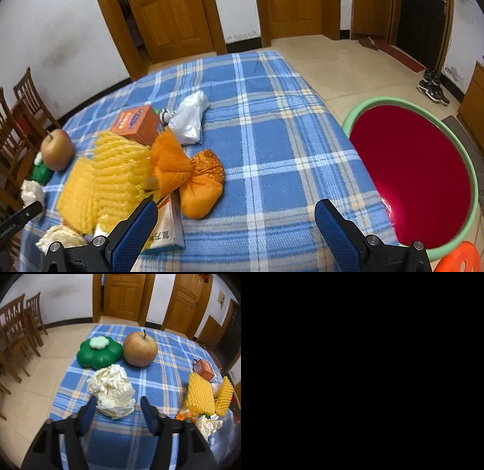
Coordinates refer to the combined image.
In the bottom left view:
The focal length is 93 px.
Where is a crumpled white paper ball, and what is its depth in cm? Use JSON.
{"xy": [112, 391], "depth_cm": 10.2}
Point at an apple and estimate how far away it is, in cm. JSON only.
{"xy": [140, 349], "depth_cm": 14.4}
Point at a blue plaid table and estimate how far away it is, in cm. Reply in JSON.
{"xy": [162, 372], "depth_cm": 18.3}
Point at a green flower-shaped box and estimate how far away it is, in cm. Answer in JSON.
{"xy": [99, 352], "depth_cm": 16.2}
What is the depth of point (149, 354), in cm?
14.9
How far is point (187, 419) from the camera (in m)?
0.062
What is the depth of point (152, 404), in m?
0.138
